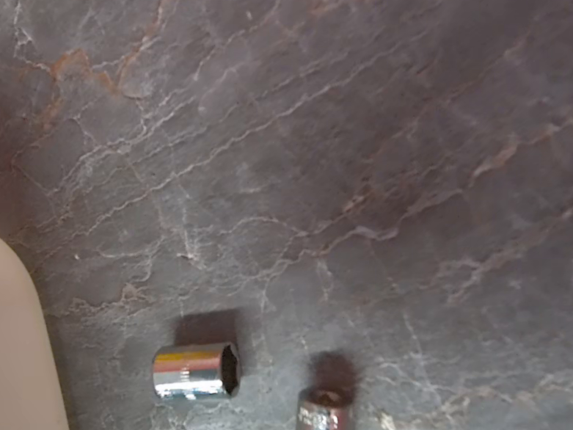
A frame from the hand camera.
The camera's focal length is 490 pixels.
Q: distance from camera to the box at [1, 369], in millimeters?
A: 143
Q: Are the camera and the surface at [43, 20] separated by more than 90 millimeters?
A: yes
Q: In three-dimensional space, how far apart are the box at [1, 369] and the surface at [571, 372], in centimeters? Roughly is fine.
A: 17
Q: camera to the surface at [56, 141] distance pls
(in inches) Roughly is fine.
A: 7
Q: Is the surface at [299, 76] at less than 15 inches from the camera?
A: yes
